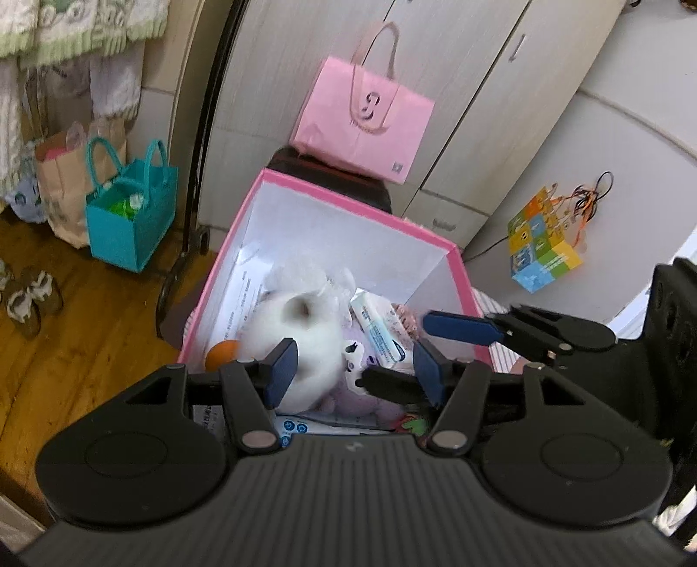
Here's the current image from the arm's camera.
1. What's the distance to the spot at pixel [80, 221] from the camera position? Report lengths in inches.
27.1 inches
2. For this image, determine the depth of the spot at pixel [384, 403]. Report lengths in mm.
247 millimetres
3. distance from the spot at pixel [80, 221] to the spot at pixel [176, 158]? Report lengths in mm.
448 millimetres
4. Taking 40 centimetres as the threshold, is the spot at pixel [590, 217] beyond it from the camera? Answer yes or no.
yes
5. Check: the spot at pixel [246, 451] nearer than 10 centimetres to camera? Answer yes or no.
yes
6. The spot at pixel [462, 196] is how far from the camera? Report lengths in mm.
1108 millimetres
